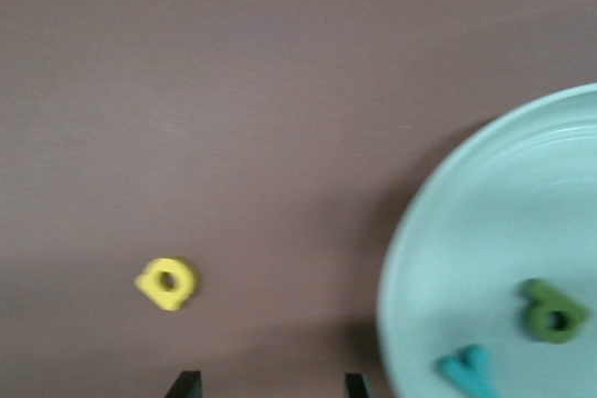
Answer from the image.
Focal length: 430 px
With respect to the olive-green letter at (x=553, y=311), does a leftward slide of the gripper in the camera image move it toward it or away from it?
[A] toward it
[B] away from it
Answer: [B] away from it
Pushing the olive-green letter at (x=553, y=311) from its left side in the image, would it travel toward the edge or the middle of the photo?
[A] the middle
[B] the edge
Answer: [B] the edge
